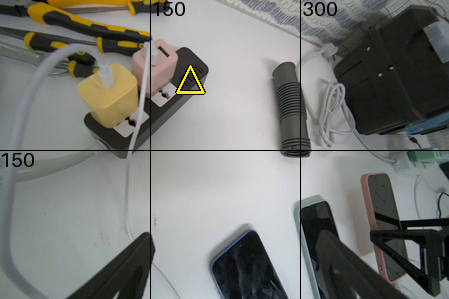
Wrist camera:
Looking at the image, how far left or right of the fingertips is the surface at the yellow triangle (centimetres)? Left by 5.9 centimeters.
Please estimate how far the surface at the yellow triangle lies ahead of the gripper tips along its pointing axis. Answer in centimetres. 17.4 centimeters.
